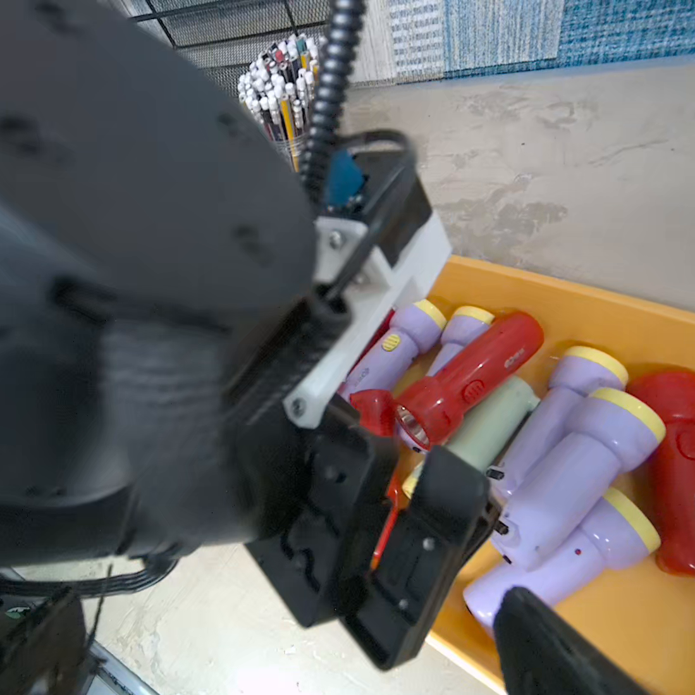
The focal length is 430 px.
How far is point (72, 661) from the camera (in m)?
0.092
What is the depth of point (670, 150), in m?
0.404
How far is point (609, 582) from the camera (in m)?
0.295
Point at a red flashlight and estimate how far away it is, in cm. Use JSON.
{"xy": [436, 401], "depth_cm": 31.3}
